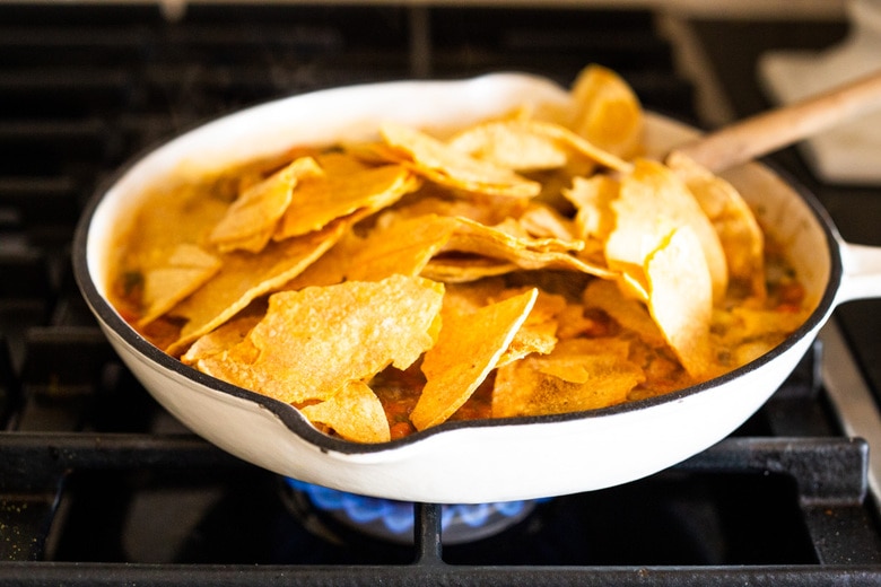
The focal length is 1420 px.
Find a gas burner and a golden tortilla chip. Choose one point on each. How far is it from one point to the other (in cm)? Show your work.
Gas burner: pixel (400, 514), depth ≈ 53.9 cm
Golden tortilla chip: pixel (332, 339), depth ≈ 48.7 cm
Gap across the image ≈ 7.1 cm
Depth gap = 53.9 − 48.7 = 5.2 cm
Distance = √(gap across the image² + depth gap²) = √(7.1² + 5.2²) = 8.8 cm
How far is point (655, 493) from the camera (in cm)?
56.3
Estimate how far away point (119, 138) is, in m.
0.706
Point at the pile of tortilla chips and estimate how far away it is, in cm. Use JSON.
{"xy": [458, 274], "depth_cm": 52.3}
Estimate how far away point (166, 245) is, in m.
0.569
